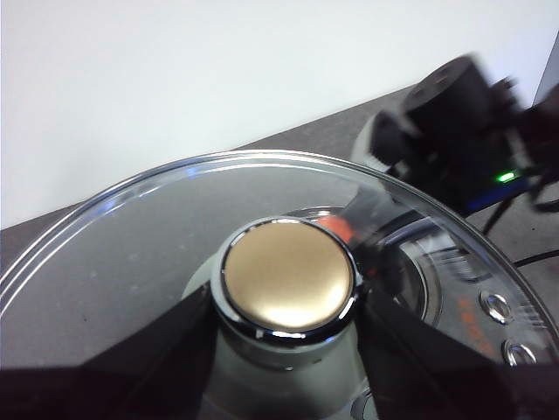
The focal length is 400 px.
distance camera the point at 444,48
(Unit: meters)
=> About 1.138 meters.
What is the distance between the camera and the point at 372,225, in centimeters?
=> I'd say 20.1 centimeters.
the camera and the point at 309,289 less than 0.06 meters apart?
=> no
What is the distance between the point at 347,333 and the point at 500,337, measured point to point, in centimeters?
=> Around 8.3 centimeters, point to point.
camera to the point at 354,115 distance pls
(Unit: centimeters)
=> Around 103.8 centimeters.
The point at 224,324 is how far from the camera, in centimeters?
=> Its depth is about 10.6 centimeters.
